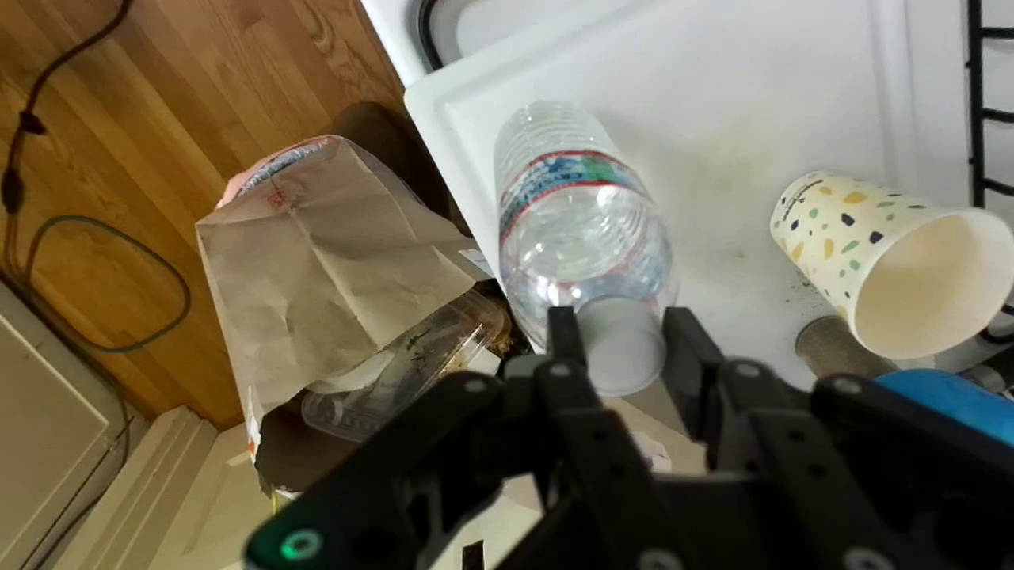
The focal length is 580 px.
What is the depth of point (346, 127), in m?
1.102
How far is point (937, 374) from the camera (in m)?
0.328
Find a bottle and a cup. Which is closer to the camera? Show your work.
Bottle: pixel (586, 250), depth ≈ 19.4 cm
Cup: pixel (906, 260), depth ≈ 35.2 cm
Compare the depths: 19.4 < 35.2
Answer: bottle
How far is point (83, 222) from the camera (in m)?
1.304
